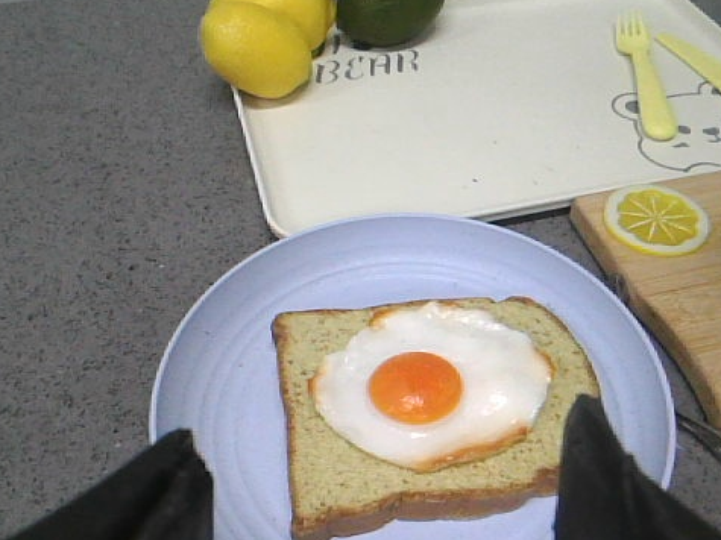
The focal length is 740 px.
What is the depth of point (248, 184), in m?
0.47
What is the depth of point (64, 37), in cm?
58.5
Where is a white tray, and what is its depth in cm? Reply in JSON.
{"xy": [501, 119], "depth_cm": 51.4}
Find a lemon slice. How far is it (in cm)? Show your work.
Pixel: (661, 222)
Edge pixels: (606, 203), (706, 236)
Size in the image = sqrt((706 - 606)^2 + (236 - 203)^2) = 105 px
Actual size ≈ 5.7 cm
Depth = focal length * actual size / size in the image = 740 * 5.7 / 105 = 40.2 cm
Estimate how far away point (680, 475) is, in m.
0.33
